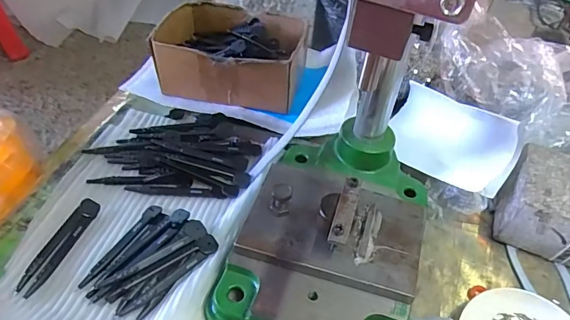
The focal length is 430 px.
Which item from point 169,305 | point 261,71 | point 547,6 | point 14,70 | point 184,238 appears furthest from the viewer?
point 14,70

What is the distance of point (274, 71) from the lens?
477 mm

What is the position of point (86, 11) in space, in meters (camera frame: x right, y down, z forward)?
(-0.640, -0.474, 1.527)

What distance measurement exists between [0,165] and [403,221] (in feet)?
1.229

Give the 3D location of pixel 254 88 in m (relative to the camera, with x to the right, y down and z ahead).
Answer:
(-0.033, -0.078, 0.502)

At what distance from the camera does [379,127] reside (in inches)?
16.60

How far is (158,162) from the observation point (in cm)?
44.0

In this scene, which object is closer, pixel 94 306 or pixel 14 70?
pixel 94 306

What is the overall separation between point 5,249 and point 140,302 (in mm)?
133

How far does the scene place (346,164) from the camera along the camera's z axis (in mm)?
445

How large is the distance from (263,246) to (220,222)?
0.250 ft

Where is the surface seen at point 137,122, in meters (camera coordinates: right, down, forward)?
(-0.163, -0.039, 0.504)

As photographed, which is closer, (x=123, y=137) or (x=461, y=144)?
(x=461, y=144)

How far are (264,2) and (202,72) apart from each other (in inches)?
6.36

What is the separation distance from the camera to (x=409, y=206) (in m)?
0.390

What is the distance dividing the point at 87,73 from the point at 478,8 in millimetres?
1150

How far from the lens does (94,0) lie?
156.5 centimetres

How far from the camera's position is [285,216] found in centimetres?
37.0

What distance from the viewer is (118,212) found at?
41.7 centimetres

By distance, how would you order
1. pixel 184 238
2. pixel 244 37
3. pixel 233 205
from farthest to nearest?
pixel 244 37 → pixel 233 205 → pixel 184 238

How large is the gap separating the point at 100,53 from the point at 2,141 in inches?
41.08

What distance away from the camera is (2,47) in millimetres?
1270

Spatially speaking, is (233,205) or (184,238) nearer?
(184,238)
